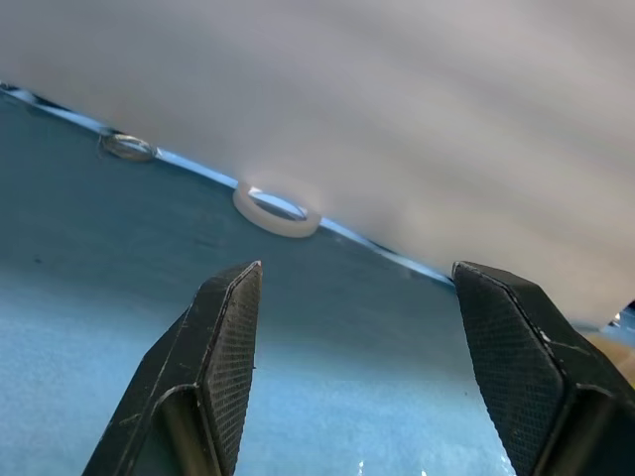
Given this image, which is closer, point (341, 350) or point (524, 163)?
point (341, 350)

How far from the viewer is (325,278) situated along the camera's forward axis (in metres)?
0.368

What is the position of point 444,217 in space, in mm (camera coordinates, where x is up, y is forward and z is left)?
(24, 442, -151)

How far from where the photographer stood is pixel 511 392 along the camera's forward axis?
0.074m

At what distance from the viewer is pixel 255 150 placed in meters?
0.411

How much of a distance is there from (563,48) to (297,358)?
0.355 metres

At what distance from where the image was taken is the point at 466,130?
0.393 metres

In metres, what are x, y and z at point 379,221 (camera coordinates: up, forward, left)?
(0.020, 0.448, -0.078)

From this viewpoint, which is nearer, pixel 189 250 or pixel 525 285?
pixel 525 285

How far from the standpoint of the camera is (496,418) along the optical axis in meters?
0.079

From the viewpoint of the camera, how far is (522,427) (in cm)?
7.0

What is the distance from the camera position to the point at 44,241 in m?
0.256

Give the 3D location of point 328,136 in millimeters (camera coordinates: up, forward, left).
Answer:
(105, 401, -18)

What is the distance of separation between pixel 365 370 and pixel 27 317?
0.694 feet

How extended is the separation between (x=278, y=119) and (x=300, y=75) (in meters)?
0.047

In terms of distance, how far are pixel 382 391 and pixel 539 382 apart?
22.4 cm

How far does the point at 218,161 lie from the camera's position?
421 millimetres

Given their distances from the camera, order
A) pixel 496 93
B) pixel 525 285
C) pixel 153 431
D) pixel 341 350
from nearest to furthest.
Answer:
pixel 153 431 < pixel 525 285 < pixel 341 350 < pixel 496 93

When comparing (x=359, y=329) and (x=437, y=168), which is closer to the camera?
(x=359, y=329)

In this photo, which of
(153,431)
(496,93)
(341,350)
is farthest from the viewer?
(496,93)

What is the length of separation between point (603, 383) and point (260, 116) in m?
0.376

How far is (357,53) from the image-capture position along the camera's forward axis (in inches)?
14.12
